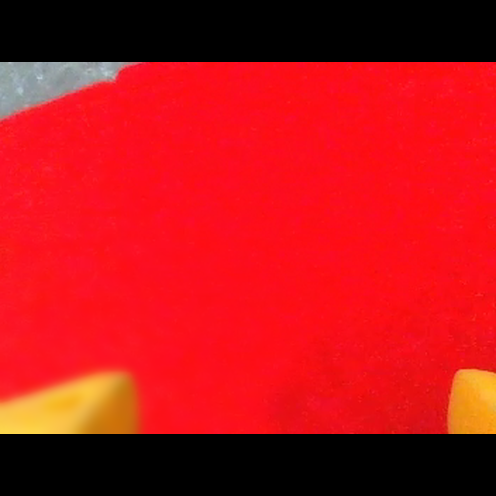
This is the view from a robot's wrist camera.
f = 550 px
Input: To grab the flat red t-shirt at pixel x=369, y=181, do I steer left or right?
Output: right
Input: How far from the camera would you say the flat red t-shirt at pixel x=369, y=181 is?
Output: ~0.189 metres
